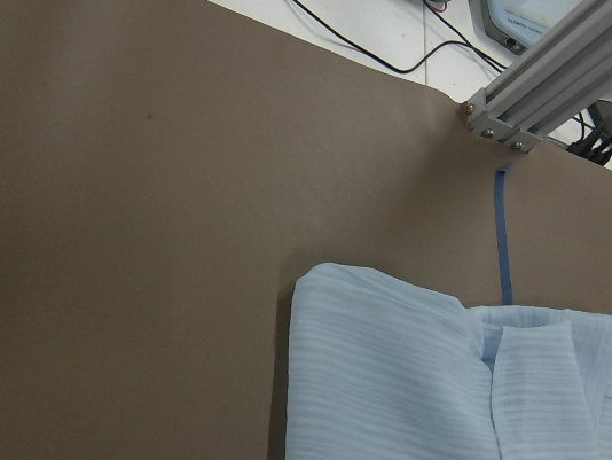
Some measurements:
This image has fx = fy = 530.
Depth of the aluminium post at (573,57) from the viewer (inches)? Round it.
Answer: 15
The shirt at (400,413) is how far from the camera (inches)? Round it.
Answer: 12
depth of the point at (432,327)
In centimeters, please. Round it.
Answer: 33
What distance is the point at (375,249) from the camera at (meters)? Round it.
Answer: 0.36
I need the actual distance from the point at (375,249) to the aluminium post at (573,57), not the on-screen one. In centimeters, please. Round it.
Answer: 20
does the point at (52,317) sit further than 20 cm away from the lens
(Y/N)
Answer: Y
